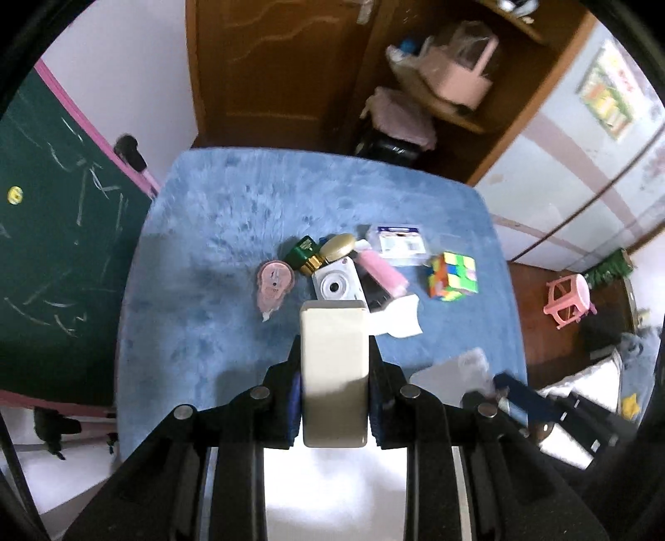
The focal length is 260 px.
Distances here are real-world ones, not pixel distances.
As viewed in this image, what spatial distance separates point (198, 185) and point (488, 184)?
92.0 centimetres

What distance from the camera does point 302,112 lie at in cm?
114.1

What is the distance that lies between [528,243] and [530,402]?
4.738ft

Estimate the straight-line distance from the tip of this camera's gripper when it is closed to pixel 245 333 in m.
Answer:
0.202

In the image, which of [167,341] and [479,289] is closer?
[167,341]

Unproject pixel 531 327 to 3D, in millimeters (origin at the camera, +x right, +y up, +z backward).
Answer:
(1232, -307, -1220)

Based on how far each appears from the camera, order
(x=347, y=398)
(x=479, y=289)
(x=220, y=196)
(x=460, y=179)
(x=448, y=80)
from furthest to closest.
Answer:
(x=460, y=179) → (x=448, y=80) → (x=479, y=289) → (x=220, y=196) → (x=347, y=398)

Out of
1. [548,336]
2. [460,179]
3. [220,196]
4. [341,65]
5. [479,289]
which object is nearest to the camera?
[220,196]

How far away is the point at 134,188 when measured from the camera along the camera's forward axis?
15.84 inches

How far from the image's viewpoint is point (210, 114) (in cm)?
107.5

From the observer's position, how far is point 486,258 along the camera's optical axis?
423 millimetres

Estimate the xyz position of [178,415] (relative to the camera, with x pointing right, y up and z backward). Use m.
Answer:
(-0.050, -0.044, -0.062)

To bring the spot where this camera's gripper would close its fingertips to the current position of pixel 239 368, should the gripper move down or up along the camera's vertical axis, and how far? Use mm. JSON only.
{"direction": "down", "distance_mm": 73}

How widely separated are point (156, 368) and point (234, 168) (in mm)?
336

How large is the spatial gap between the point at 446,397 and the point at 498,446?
128 millimetres

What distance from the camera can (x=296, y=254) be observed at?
315mm

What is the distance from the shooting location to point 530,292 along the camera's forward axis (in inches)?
52.04

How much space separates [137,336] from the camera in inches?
10.28

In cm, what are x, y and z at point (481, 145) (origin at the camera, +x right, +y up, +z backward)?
(48.4, 43.5, -65.3)

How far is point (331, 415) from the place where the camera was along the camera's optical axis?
8.9cm

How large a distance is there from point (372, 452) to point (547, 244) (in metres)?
1.559

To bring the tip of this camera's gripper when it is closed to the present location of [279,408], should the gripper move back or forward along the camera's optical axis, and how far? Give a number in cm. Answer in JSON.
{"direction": "back", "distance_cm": 5.6}

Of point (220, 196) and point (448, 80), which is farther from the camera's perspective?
point (448, 80)

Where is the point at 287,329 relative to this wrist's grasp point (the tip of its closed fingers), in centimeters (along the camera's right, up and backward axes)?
(-5.7, -2.9, -18.0)

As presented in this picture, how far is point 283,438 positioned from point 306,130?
147.4 cm

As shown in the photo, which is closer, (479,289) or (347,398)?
(347,398)

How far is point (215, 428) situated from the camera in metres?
0.066
